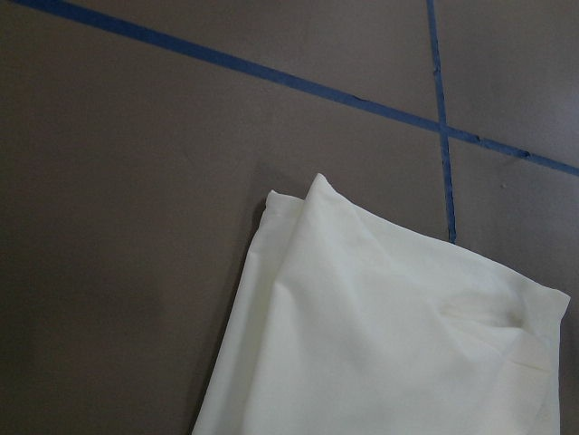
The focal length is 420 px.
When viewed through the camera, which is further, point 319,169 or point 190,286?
point 319,169

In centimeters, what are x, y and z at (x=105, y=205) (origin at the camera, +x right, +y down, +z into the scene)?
(-10.0, -0.8, 22.7)

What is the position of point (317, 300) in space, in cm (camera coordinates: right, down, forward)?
(1.7, 5.0, 25.9)

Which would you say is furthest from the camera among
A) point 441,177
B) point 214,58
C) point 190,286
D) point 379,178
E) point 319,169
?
point 441,177

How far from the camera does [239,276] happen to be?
0.843ft

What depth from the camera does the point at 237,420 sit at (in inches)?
9.06

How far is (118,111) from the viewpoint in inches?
9.47

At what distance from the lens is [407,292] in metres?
0.30

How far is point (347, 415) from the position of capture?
25.5cm

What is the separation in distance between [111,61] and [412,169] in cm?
23.9

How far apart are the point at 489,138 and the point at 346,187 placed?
19.8 cm

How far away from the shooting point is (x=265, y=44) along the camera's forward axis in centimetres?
30.2

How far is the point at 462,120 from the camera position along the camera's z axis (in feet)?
1.32

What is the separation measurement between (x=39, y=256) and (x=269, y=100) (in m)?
0.17

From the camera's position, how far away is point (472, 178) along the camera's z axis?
0.39 meters

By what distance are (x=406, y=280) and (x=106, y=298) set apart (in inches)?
7.76

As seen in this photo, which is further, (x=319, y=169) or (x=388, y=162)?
(x=388, y=162)

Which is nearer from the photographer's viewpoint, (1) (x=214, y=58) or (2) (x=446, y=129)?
(1) (x=214, y=58)

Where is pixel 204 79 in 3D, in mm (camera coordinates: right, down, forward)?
(-55, -91, 272)

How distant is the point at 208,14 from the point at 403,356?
264 millimetres

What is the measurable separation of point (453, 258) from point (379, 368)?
0.12 m

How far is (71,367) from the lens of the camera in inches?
8.07

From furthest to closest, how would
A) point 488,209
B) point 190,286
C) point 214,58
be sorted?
1. point 488,209
2. point 214,58
3. point 190,286
